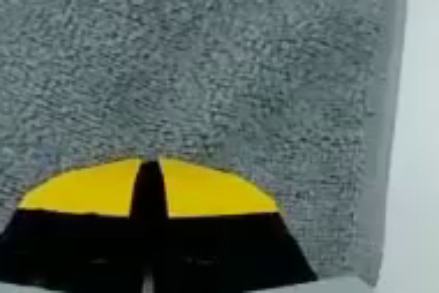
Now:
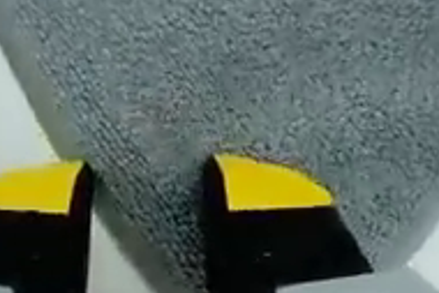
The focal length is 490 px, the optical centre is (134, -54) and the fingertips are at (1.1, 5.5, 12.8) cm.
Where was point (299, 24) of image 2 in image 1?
[161, 16]
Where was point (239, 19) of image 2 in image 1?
[105, 45]
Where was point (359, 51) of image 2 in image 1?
[230, 5]
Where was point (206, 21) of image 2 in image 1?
[76, 64]
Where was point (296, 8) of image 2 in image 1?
[150, 3]
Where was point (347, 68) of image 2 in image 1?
[229, 25]
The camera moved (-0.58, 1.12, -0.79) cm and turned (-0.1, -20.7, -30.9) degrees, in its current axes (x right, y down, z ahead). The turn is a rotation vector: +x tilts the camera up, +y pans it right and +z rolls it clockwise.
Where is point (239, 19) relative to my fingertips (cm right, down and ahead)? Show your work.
Same point in image 1: (105, 45)
Lens distortion: small
With the camera's turn undone = (105, 45) rotated by (0.1, 20.7, 30.9) degrees = (229, 65)
Shift in y = 65 - 19 = 46 px
Pixels from centre = 65 - (-54) = 119 px
Depth = (focal length * move down - pixels from centre * move ahead) / shift = (490 * 1.12 - 119 * (-0.79)) / 46 = (548.8 - (-94.01)) / 46 = 642.81 / 46 = 14.0 cm
Right of the camera = (x - centre x) * depth / focal length = (239 - 134) * 14.0 / 490 = 3.0 cm
Down from the camera = (y - centre y) * depth / focal length = (19 - (-54)) * 14.0 / 490 = 2.1 cm
Offset = (right, down, depth) - fingertips = (3.0, 2.1, 14.0) - (1.1, 5.5, 12.8) = (1.9, -3.4, 1.2) cm
Between the fingers? no
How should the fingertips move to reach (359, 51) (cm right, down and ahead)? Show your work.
Same point in image 1: (230, 5)
Lens distortion: too large to triangulate
Estimated depth ≈ 13.8 cm
Right of the camera ≈ 7.0 cm
Down from the camera ≈ 3.3 cm
Offset = (right, down, depth) - fingertips = (7.0, 3.3, 13.8) - (1.1, 5.5, 12.8) = (5.9, -2.2, 1.0) cm
Between the fingers? no
